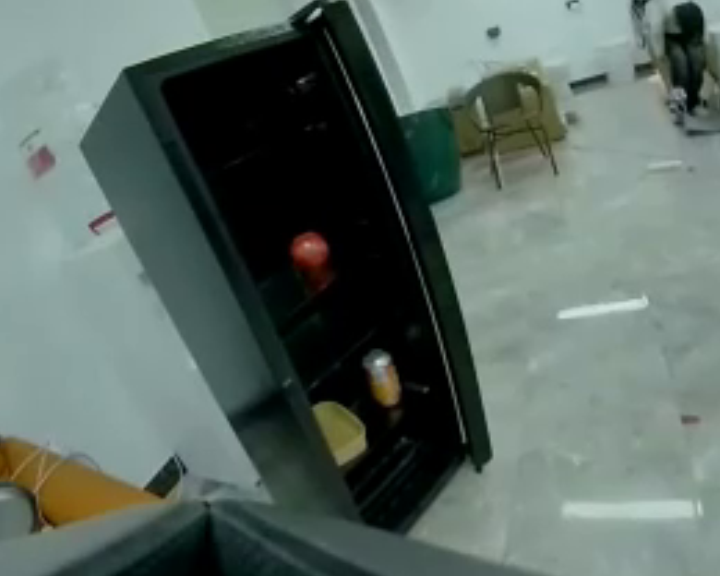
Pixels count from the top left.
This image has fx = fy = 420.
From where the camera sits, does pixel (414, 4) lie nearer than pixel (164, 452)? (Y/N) N.
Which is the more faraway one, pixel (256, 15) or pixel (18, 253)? Pixel (256, 15).
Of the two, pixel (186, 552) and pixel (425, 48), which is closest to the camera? Pixel (186, 552).
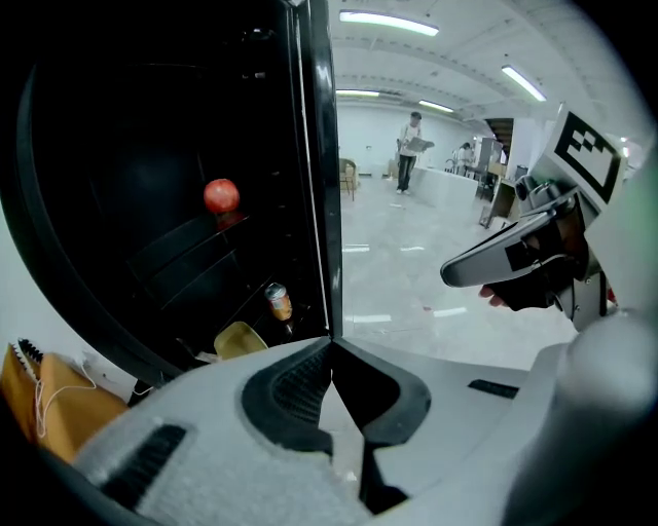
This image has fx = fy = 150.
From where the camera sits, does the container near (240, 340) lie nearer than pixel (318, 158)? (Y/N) N.
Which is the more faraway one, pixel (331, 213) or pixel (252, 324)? Pixel (252, 324).
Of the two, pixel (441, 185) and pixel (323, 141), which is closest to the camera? Pixel (323, 141).
